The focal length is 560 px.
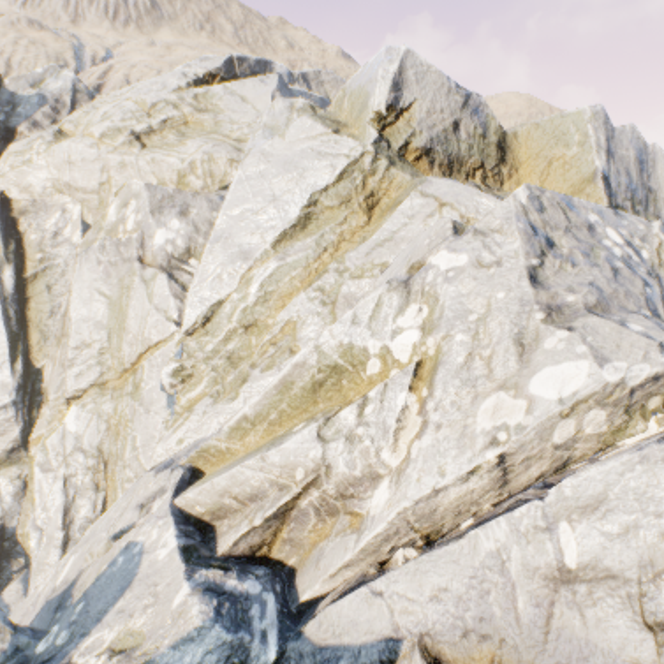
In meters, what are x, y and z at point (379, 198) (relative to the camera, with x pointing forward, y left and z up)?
(16.76, -1.48, 3.88)

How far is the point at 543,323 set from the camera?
299 inches

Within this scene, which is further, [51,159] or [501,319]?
[51,159]

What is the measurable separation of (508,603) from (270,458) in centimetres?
419

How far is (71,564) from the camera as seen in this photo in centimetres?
1258

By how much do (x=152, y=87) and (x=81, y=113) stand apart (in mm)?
3245

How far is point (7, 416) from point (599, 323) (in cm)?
2183

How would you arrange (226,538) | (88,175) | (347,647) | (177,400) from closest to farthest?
(347,647) → (226,538) → (177,400) → (88,175)

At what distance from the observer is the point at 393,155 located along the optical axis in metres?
16.9

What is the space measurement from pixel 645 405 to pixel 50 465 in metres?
17.8

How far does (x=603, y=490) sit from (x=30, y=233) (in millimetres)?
25349

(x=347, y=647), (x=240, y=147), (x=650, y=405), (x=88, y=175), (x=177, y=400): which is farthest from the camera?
(x=88, y=175)

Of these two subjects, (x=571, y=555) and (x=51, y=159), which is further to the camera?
(x=51, y=159)

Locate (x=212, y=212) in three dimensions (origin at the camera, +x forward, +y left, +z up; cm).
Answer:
(1978, 391, 396)

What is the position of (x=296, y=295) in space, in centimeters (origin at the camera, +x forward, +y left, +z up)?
(1570, 88, 97)

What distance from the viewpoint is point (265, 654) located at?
651 centimetres

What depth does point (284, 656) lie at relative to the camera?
681 cm

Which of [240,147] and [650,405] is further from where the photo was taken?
[240,147]

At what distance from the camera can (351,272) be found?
15.0m

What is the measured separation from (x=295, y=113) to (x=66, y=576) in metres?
15.6

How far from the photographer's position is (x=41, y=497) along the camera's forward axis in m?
18.5

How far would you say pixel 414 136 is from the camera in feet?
56.7

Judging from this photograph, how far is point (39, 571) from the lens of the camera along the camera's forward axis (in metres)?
17.5
